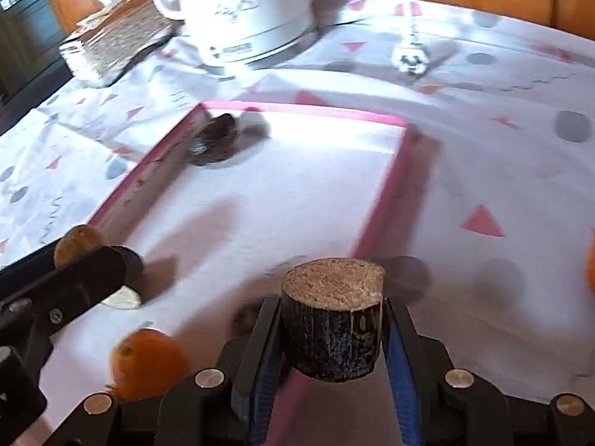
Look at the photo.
Looking at the image, the pink-rimmed tray near (308, 185) is positioned relative to the dark sugarcane stub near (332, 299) in this vertical direction: up.
the depth move for the pink-rimmed tray near (308, 185) to reach the dark sugarcane stub, relative to the camera, is closer
